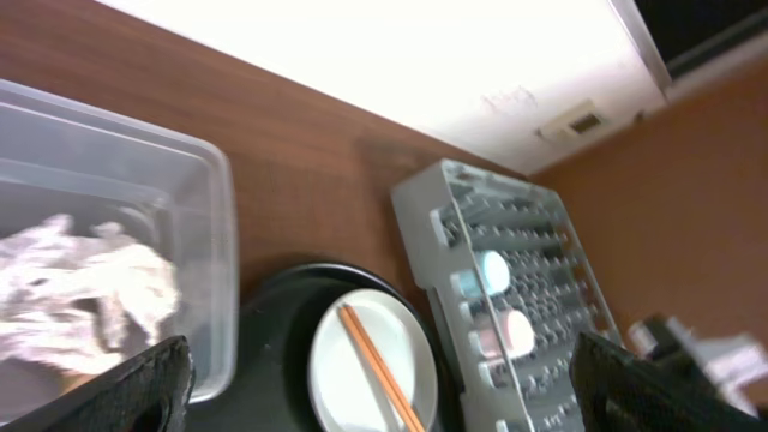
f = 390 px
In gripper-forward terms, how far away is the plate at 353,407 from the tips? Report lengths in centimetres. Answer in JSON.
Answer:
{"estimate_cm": 21.2}
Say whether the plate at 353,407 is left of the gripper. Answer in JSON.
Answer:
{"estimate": true}
